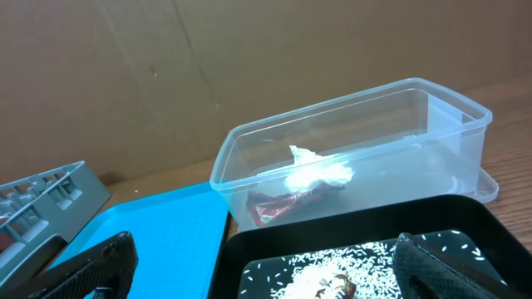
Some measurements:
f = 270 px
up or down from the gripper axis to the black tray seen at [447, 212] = down
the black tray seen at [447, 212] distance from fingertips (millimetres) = 263
